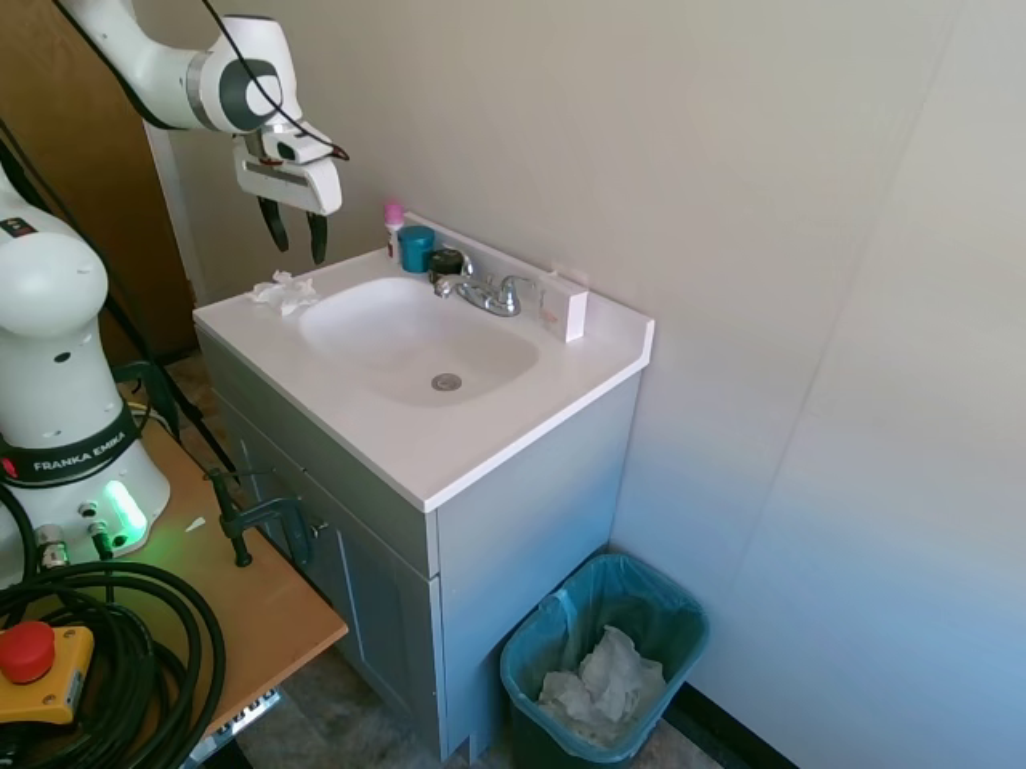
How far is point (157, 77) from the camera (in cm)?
78.5
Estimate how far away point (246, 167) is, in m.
0.98
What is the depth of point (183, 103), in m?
0.79
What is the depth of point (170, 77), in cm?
78.2
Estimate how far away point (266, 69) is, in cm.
81.2
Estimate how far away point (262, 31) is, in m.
0.82
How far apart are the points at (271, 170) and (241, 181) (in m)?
0.09
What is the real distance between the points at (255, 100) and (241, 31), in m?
0.10
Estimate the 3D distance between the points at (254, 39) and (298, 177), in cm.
18.2
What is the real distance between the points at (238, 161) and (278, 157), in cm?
12.7
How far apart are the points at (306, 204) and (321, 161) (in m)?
0.07
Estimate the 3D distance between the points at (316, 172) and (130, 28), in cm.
26.1
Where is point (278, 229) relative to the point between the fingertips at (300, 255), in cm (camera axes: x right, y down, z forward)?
-3.5, -4.1, -0.8
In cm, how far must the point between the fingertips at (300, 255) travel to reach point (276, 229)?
5.5
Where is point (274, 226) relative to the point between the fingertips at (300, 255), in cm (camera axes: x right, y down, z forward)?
-3.7, -4.4, -1.5
